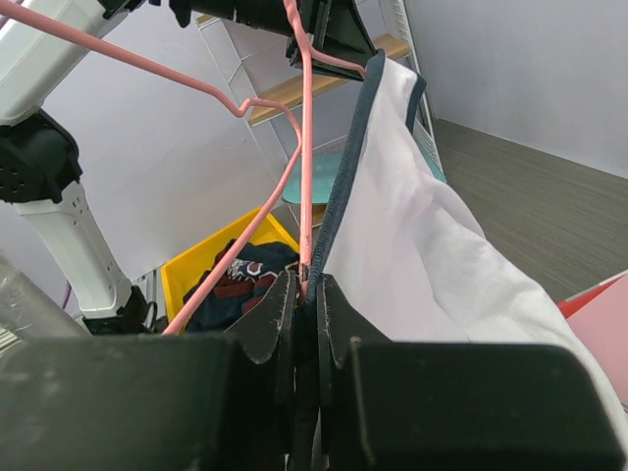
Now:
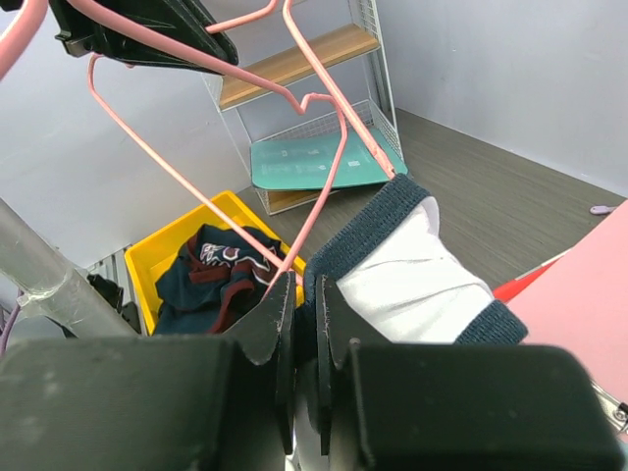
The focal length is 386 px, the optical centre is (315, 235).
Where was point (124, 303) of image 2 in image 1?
[158, 317]
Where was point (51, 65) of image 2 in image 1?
[98, 91]
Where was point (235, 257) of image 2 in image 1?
[258, 272]
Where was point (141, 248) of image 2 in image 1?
[177, 263]
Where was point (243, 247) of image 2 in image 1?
[267, 262]
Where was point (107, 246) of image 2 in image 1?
[148, 261]
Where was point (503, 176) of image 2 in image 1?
[555, 185]
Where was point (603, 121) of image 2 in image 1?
out of view
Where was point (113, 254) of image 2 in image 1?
[155, 269]
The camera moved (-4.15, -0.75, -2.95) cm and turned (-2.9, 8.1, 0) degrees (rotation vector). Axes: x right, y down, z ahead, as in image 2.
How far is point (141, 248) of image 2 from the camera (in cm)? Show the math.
In image 1: (177, 263)
Lens distortion: small
With the camera's turn undone = (177, 263) rotated by (2.9, -8.1, 0) degrees = (112, 245)
Parallax in x = 112 - 141 = -29 px
Pixels from centre = 112 - 315 = -203 px
Depth = (focal length * move right - pixels from centre * move ahead) / parallax = (386 * (-4.15) - (-203) * (-2.95)) / (-29) = (-1601.9 - 598.85) / (-29) = -2200.75 / (-29) = 75.9 cm
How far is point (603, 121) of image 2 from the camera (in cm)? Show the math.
In image 1: out of view, so can't triangulate
Depth ~ 54.9 cm
